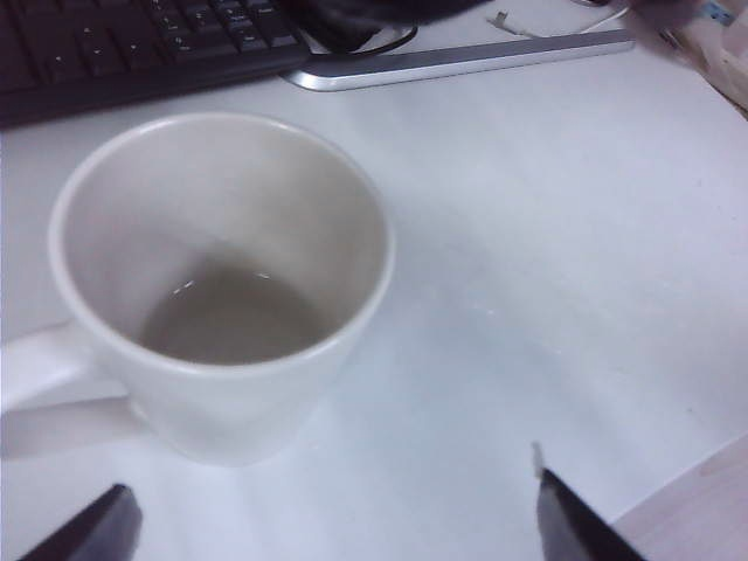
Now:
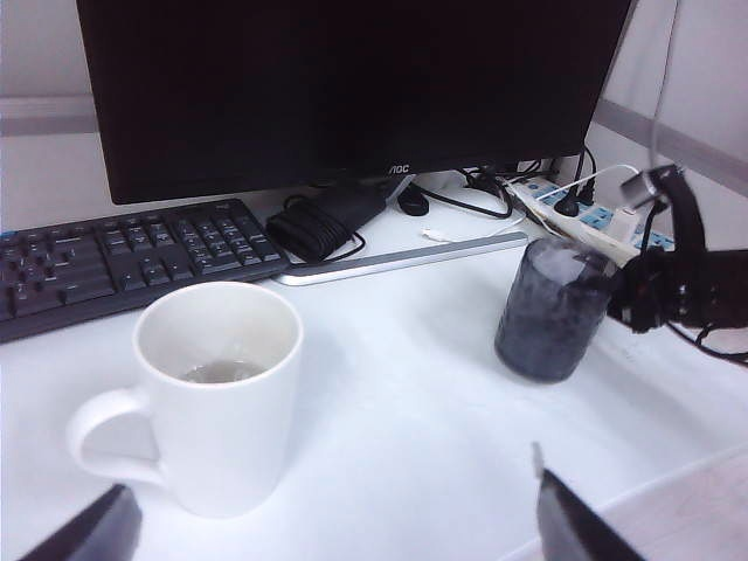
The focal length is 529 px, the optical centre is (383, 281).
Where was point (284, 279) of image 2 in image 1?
[302, 80]
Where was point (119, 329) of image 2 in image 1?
[53, 145]
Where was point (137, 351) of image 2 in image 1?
[59, 273]
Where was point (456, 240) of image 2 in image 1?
[540, 34]
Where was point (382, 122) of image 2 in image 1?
out of view
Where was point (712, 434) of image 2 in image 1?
out of view
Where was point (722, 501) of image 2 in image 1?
out of view
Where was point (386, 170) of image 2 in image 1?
out of view
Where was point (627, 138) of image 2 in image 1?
out of view
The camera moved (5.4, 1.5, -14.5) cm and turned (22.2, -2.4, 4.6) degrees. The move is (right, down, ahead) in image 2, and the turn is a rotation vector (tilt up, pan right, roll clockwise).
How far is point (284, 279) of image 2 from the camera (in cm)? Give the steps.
In image 1: (302, 80)
Lens distortion: small
Without the rotation = (302, 80) rotated by (-22.2, 2.4, -4.6) degrees = (322, 300)
Disparity in x = 322 - 284 = 38 px
Pixels from centre = 322 - 383 = -61 px
Depth = (focal length * move right - pixels from centre * move ahead) / disparity = (529 * 5.4 - (-61) * (-14.5)) / 38 = (2856.6 - 884.5) / 38 = 1972.1 / 38 = 51.9 cm
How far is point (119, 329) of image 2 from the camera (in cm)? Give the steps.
In image 1: (53, 145)
Lens distortion: small
Without the rotation = (53, 145) rotated by (-22.2, 2.4, -4.6) degrees = (86, 379)
Disparity in y = 379 - 329 = 50 px
Pixels from centre = 379 - 281 = 98 px
Depth = (focal length * move down - pixels from centre * move ahead) / disparity = (529 * 1.5 - 98 * (-14.5)) / 50 = (793.5 - (-1421)) / 50 = 2214.5 / 50 = 44.3 cm
